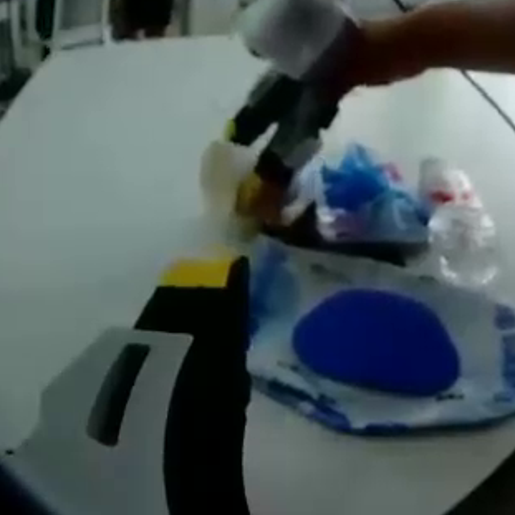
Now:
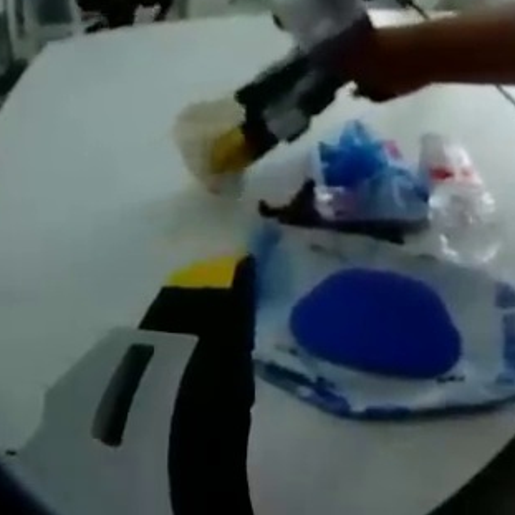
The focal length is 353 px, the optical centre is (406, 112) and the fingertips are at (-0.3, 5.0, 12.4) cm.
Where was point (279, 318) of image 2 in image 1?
[281, 336]
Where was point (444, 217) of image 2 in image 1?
[444, 240]
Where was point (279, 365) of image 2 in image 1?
[281, 381]
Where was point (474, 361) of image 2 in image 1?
[473, 380]
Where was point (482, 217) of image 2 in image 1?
[481, 240]
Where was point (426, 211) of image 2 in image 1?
[426, 233]
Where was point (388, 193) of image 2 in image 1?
[389, 216]
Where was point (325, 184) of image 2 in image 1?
[327, 206]
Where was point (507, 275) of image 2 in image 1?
[506, 297]
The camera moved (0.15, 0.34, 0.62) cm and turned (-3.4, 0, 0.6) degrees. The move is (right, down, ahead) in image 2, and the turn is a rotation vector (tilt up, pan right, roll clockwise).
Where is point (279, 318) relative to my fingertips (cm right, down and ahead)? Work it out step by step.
Same point in image 1: (281, 336)
Lens distortion: too large to triangulate
Depth by eye ≈ 19.0 cm
Right of the camera ≈ -8.3 cm
Down from the camera ≈ 13.4 cm
From the fingertips = (right, down, depth) - fingertips = (-8.3, 13.4, 19.0) - (-0.3, 5.0, 12.4) = (-8.0, 8.4, 6.6) cm
Between the fingers? no
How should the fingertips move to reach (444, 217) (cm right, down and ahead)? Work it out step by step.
Same point in image 1: (444, 240)
Lens distortion: small
Corrected for the turn = (444, 240) rotated by (3.4, 0, -0.6) degrees = (444, 216)
Parallax in y = 216 - 217 = -1 px, too small to triangulate
Depth by eye ≈ 29.0 cm
Right of the camera ≈ 3.2 cm
Down from the camera ≈ 8.9 cm
From the fingertips = (right, down, depth) - fingertips = (3.2, 8.9, 29.0) - (-0.3, 5.0, 12.4) = (3.5, 3.9, 16.6) cm
Between the fingers? no
